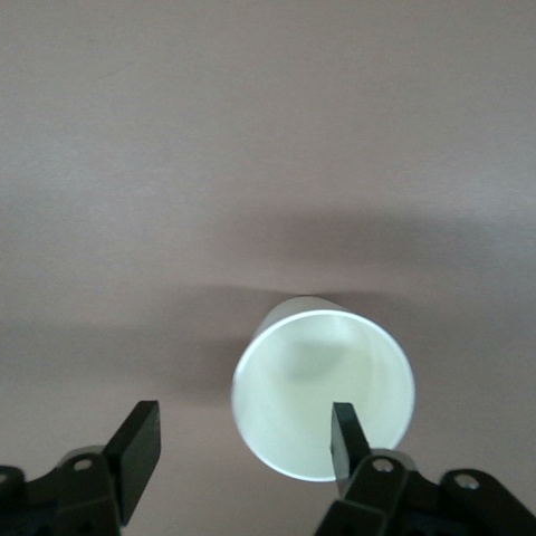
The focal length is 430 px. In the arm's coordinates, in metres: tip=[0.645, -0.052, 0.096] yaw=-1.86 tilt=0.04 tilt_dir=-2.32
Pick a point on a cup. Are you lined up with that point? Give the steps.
Cup: pixel (314, 356)
Where the gripper would land: (246, 403)
Gap right in the image ≈ 0.040 m
Gap up in the image ≈ -0.001 m
Image right, in the arm's axes = (cos(yaw), sin(yaw)) = (cos(-1.86), sin(-1.86)) = (-0.285, -0.958)
Image up, in the arm's axes = (-sin(yaw), cos(yaw)) = (0.958, -0.285)
Move = gap right × image right + gap up × image up = 0.040 × (-0.285, -0.958) + (-0.001) × (0.958, -0.285) = (-0.012, -0.038) m
Target = tip + move = (0.645, -0.052) + (-0.012, -0.038) = (0.633, -0.090) m
Distance to move = √((-0.012)² + (-0.038)²) = 0.040 m
Lined up (within 0.02 m)? 0.040 ≥ 0.02, so no
